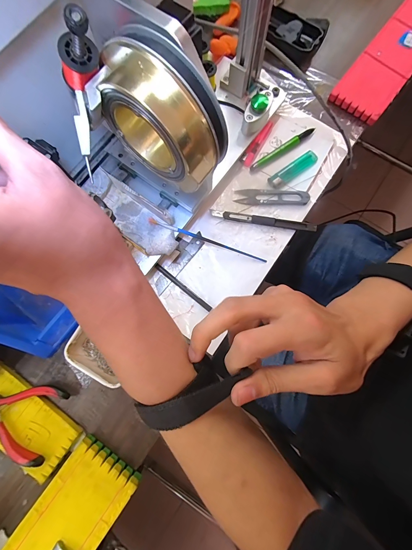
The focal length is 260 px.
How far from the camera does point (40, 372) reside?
33.0cm

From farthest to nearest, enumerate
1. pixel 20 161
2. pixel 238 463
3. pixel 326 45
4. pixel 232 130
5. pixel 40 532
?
pixel 326 45, pixel 232 130, pixel 40 532, pixel 238 463, pixel 20 161

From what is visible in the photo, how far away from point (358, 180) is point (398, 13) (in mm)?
734

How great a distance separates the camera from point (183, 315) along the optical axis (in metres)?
0.343

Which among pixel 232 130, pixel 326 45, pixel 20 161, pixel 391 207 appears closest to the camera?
pixel 20 161

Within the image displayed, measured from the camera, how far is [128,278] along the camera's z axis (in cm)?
15.9

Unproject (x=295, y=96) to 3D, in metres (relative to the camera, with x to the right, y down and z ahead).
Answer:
(0.142, -0.282, 0.416)

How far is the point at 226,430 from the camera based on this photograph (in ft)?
0.603

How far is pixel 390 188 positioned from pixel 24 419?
135.2 cm

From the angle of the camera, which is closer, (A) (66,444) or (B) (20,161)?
(B) (20,161)

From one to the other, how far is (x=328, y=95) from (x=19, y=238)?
0.480 metres

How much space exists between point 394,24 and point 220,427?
634 millimetres

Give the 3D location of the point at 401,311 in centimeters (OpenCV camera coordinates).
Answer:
(16.5, 3.1, 22.3)

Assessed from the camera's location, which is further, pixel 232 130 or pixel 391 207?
pixel 391 207

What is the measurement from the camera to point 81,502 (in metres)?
0.282

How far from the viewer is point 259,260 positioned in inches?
14.12

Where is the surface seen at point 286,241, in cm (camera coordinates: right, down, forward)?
(11.2, -4.6, 36.5)

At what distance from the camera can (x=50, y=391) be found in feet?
1.013

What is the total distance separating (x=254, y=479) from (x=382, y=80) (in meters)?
0.546

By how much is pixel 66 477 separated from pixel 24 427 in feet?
0.251

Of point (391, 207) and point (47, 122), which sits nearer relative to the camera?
point (47, 122)

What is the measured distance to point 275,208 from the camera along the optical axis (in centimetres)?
37.7

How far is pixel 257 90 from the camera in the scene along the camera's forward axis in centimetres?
38.8
